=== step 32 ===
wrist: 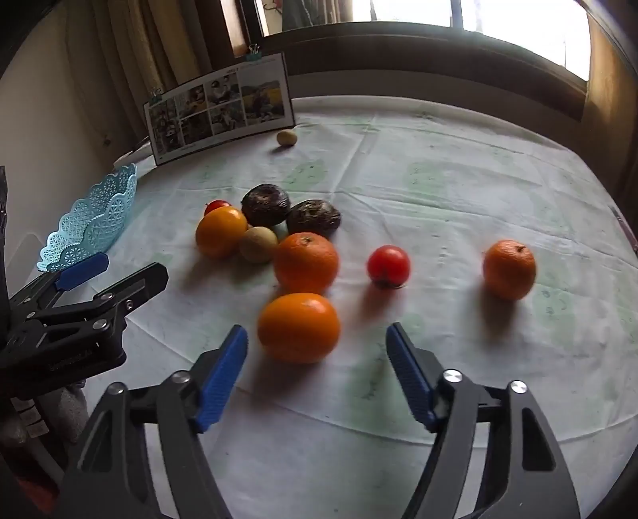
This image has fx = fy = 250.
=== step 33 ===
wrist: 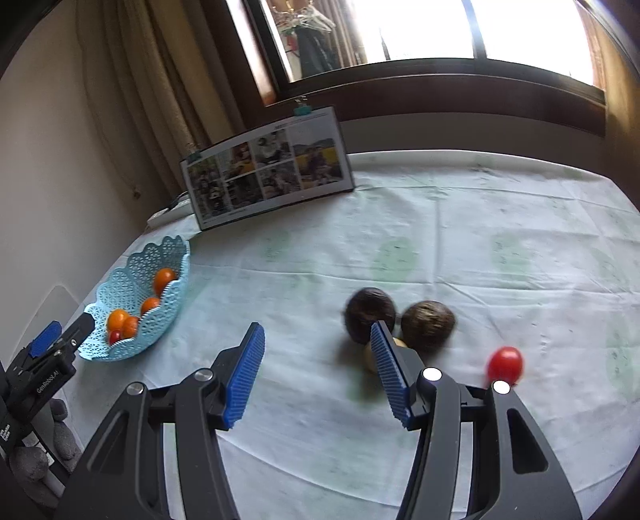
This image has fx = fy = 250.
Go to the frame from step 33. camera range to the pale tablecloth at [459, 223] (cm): 24.5
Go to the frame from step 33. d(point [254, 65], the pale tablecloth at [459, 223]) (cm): 82.3
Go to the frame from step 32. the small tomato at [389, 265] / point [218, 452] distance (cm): 14.3
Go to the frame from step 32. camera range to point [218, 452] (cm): 9.5
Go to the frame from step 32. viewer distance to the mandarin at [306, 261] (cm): 13.3
